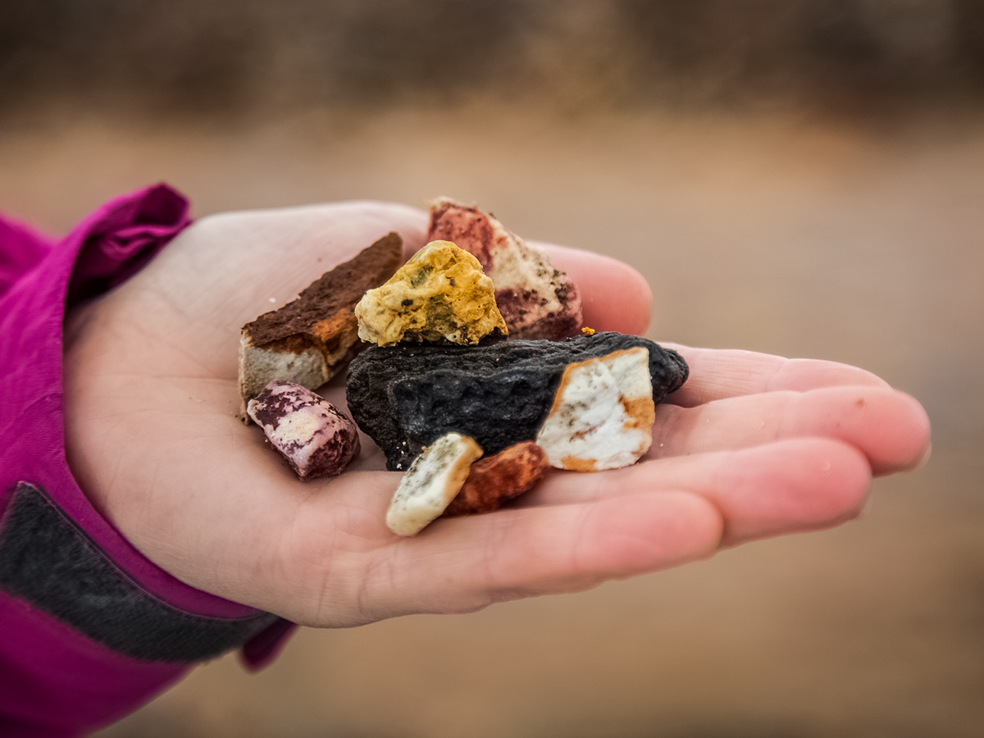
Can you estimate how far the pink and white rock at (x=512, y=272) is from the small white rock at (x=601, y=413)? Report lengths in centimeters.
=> Approx. 4.9 cm
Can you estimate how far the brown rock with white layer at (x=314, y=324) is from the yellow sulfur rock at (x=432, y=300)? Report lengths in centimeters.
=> Approx. 3.1 cm
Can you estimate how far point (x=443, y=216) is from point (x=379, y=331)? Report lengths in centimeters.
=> Approx. 4.4 cm
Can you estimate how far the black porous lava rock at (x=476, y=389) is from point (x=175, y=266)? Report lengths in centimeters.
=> Approx. 9.3 cm
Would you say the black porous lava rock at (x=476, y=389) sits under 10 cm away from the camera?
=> No
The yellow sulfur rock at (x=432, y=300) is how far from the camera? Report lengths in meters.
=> Approx. 0.191 m
